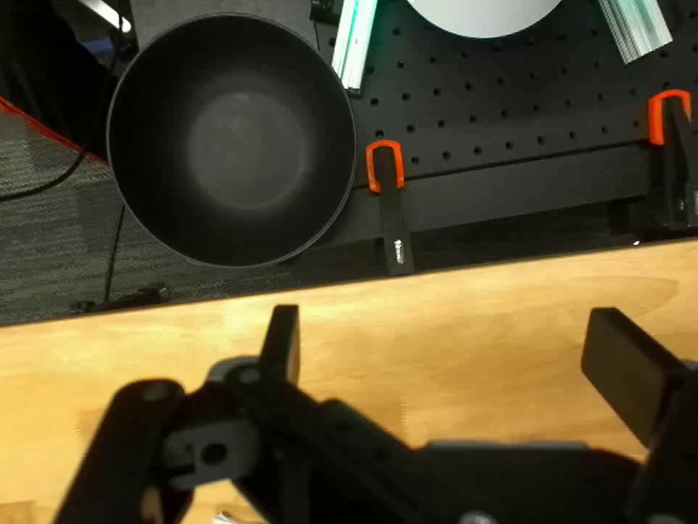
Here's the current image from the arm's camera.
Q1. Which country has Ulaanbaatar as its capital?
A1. Mongolia.

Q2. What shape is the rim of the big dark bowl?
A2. Round.

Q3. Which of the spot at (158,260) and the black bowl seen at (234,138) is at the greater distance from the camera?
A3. spot at (158,260)

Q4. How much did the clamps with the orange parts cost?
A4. The photo can't tell.

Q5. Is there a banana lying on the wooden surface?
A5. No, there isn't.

